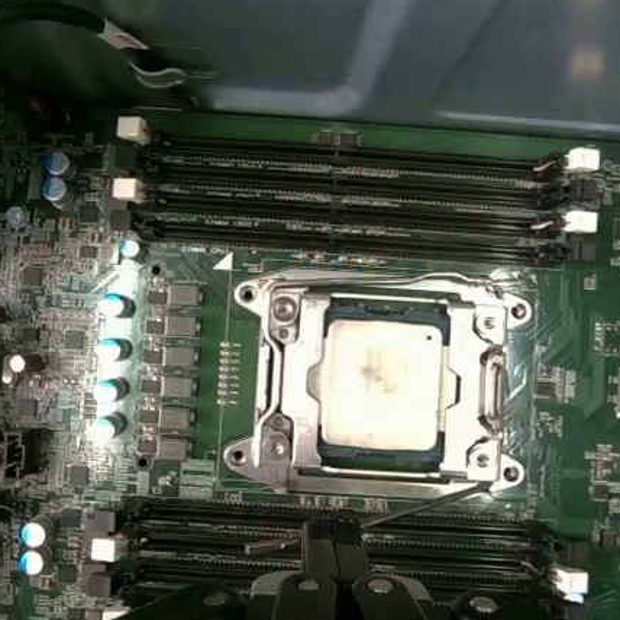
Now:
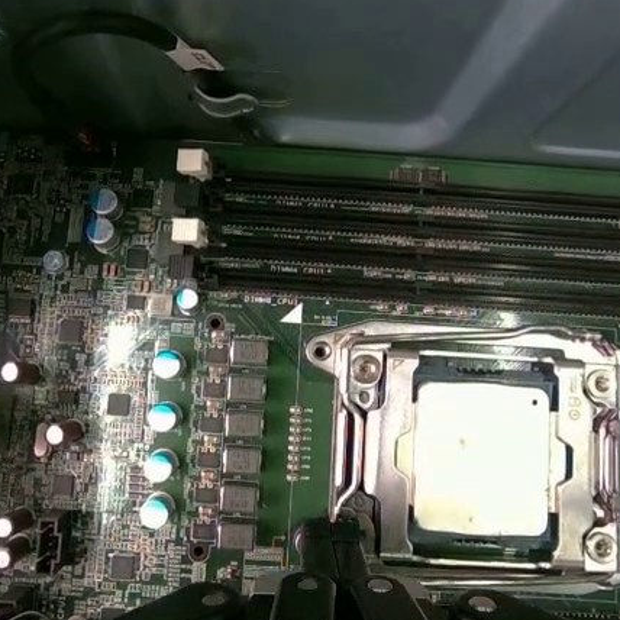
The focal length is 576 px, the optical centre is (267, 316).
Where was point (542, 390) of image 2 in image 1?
[436, 327]
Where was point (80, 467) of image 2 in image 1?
[42, 392]
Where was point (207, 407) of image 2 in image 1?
[149, 342]
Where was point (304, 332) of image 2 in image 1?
[233, 277]
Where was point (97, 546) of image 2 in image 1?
[58, 458]
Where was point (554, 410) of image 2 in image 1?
[446, 345]
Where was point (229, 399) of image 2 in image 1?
[167, 335]
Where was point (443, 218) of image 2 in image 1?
[357, 177]
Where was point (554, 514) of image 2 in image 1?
[442, 433]
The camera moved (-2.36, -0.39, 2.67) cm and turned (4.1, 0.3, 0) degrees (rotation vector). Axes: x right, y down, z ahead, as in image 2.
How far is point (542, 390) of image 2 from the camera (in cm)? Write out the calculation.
Match in image 1: (436, 327)
Lens distortion: small
Without the rotation = (436, 327) rotated by (-4.1, -0.3, 0) degrees = (433, 368)
Parallax in x = 433 - 542 = -109 px
Pixels from centre = 433 - 267 = 166 px
Depth = (focal length * move right - pixels from centre * move ahead) / parallax = (576 * (-2.36) - 166 * 2.67) / (-109) = (-1359.36 - 443.22) / (-109) = -1802.58 / (-109) = 16.5 cm
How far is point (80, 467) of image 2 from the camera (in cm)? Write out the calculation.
Match in image 1: (42, 392)
Lens distortion: small
Without the rotation = (42, 392) rotated by (-4.1, -0.3, 0) degrees = (36, 435)
Parallax in x = 36 - 80 = -44 px
Pixels from centre = 36 - 267 = -231 px
Depth = (focal length * move right - pixels from centre * move ahead) / parallax = (576 * (-2.36) - (-231) * 2.67) / (-44) = (-1359.36 - (-616.77)) / (-44) = -742.59 / (-44) = 16.9 cm
